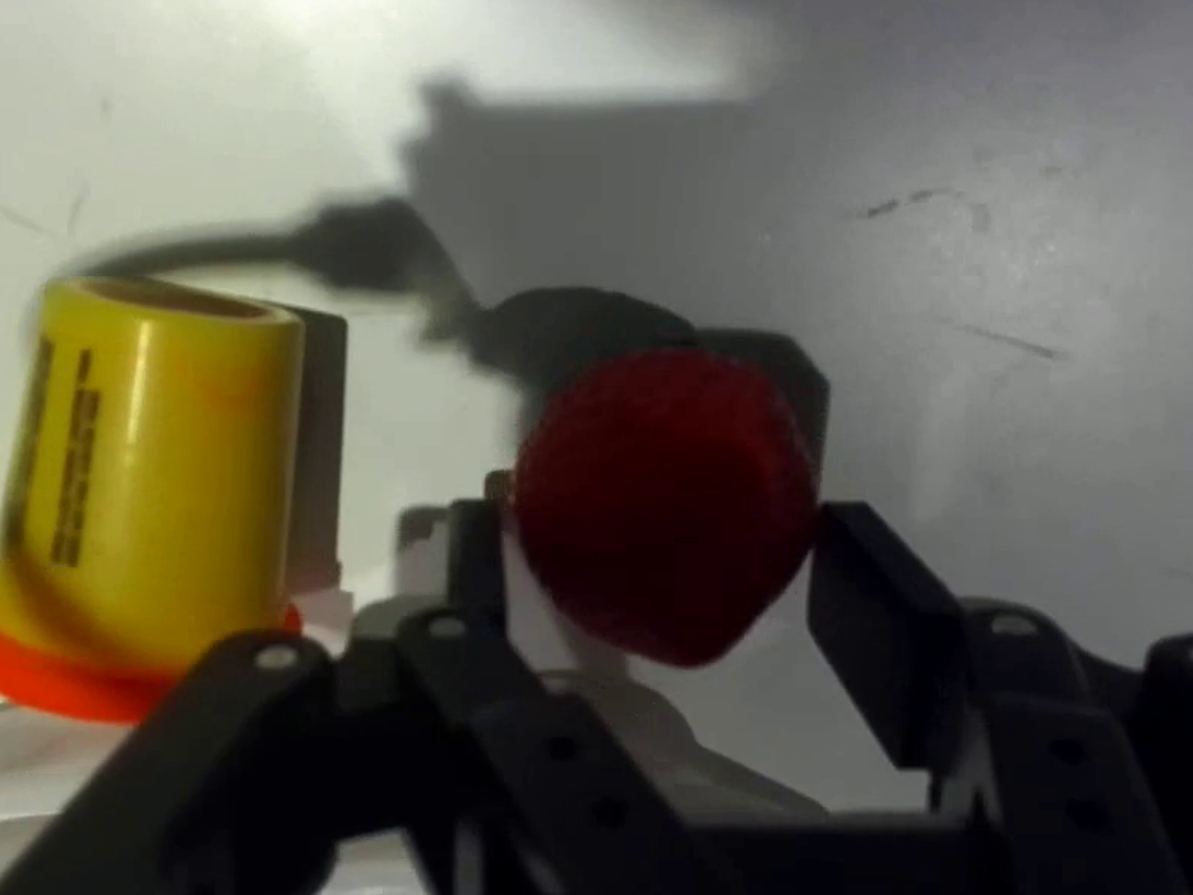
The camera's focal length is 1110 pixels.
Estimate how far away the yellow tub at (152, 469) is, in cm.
15.7
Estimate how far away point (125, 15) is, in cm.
17.1
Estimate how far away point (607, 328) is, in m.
0.184
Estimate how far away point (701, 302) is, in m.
0.181
